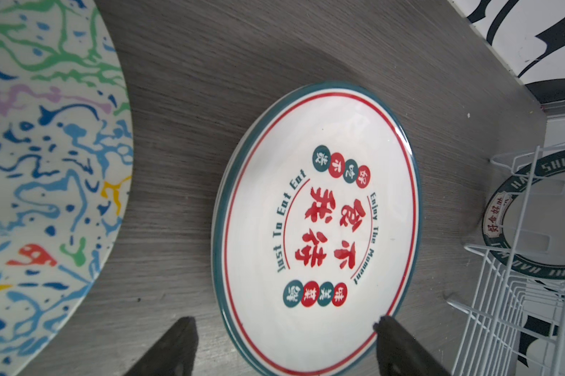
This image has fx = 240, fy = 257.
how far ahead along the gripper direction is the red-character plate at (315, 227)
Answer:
Something like 3.6 inches.
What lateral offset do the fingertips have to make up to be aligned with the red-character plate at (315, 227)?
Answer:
Best guess: 1.0 inches right.
